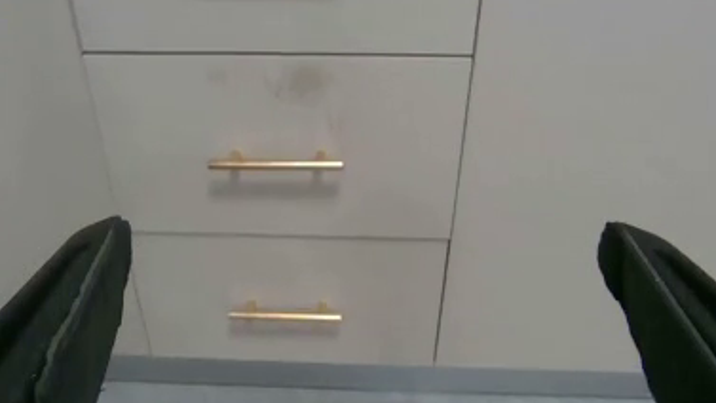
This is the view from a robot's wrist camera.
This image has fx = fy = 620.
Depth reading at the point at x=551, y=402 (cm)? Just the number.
91.1

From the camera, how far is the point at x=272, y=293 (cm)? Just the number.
85.0

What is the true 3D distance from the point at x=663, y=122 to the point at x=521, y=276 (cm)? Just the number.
25.4

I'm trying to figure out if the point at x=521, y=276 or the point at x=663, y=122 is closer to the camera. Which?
point at x=663, y=122

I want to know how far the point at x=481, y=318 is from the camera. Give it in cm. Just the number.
87.8

